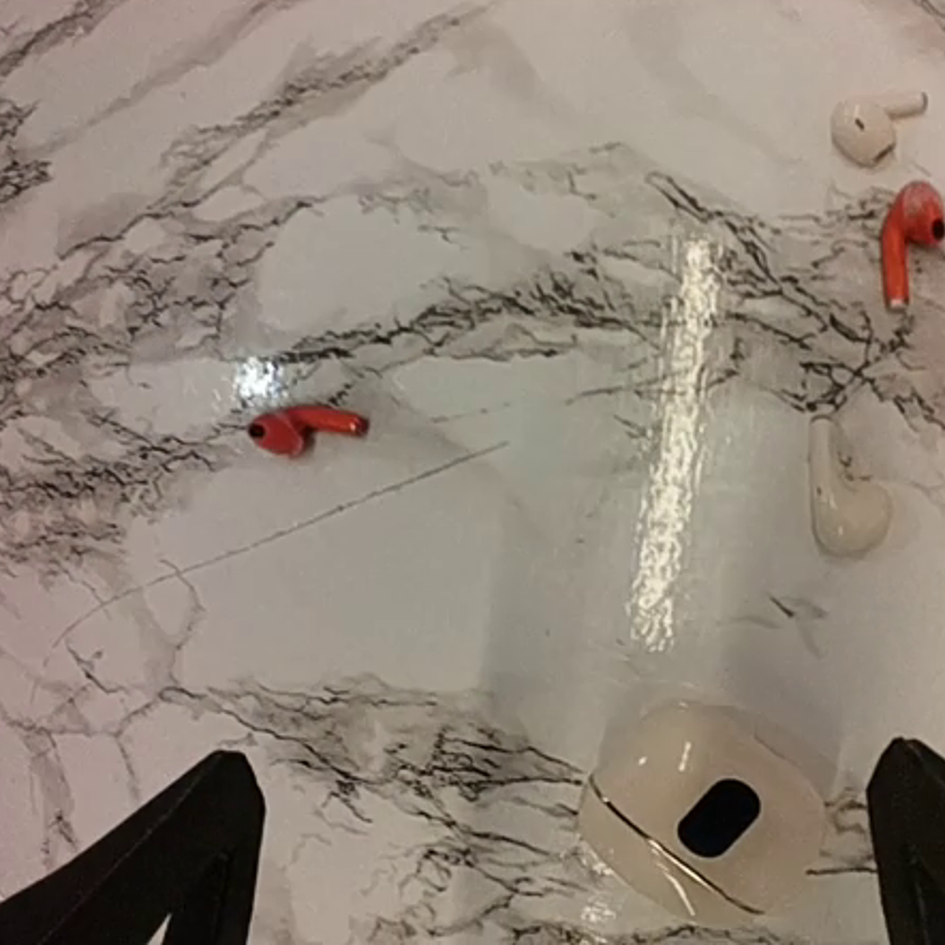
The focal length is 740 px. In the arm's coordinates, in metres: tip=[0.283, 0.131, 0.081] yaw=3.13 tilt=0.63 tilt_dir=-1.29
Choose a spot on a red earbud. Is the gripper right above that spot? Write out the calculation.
Red earbud: at (913, 219)
Spot straight below the gripper: (635, 689)
Error right in the picture ≈ 0.072 m
Error up in the picture ≈ 0.109 m
Picture right, in the arm's axes = (cos(yaw), sin(yaw)) = (cos(3.13), sin(3.13)) = (-1.000, 0.012)
Picture up, in the arm's axes = (-sin(yaw), cos(yaw)) = (-0.012, -1.000)
Move = error right × picture right + error up × picture up = 0.072 × (-1.000, 0.012) + 0.109 × (-0.012, -1.000) = (-0.073, -0.108) m
New position = tip + move = (0.283, 0.131) + (-0.073, -0.108) = (0.210, 0.023) m
Length of the move = √((-0.073)² + (-0.108)²) = 0.130 m
Lined up (within 0.02 m)? 0.130 ≥ 0.02, so no
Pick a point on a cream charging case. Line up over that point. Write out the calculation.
Cream charging case: at (700, 811)
Spot straight below the gripper: (635, 689)
Error right in the picture ≈ 0.016 m
Error up in the picture ≈ -0.024 m
Picture right, in the arm's axes = (cos(yaw), sin(yaw)) = (cos(3.13), sin(3.13)) = (-1.000, 0.012)
Picture up, in the arm's axes = (-sin(yaw), cos(yaw)) = (-0.012, -1.000)
Move = error right × picture right + error up × picture up = 0.016 × (-1.000, 0.012) + (-0.024) × (-0.012, -1.000) = (-0.016, 0.024) m
New position = tip + move = (0.283, 0.131) + (-0.016, 0.024) = (0.267, 0.155) m
Length of the move = √((-0.016)² + 0.024²) = 0.029 m
Lined up before moving (within 0.02 m)? 0.029 ≥ 0.02, so no
